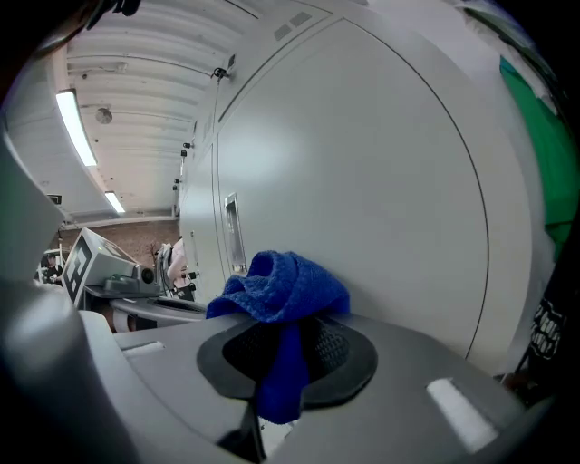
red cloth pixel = Red cloth not found.
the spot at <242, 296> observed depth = 78 millimeters.
